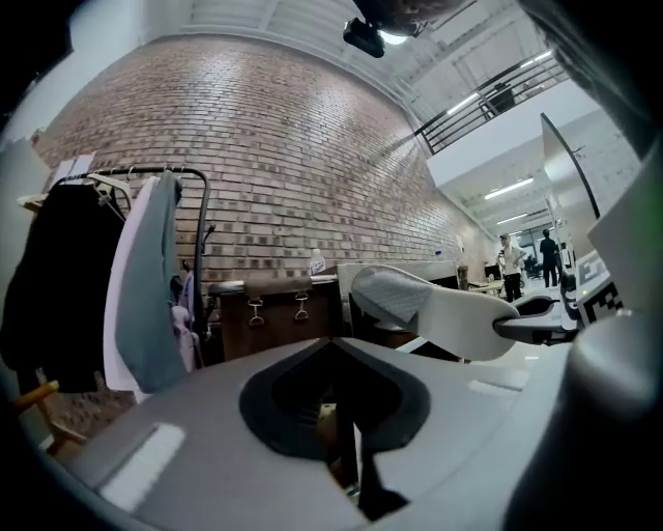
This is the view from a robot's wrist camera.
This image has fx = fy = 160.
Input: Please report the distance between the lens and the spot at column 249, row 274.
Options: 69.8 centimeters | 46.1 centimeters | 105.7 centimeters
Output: 69.8 centimeters
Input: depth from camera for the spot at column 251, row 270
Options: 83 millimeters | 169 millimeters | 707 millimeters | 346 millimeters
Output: 707 millimeters
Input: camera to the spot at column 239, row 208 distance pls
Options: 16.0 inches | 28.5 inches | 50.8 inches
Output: 28.5 inches
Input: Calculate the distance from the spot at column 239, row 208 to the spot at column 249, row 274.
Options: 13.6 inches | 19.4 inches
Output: 13.6 inches
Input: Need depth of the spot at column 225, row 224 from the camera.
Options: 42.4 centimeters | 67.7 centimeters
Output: 67.7 centimeters
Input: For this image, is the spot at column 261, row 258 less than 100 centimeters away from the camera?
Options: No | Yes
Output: Yes
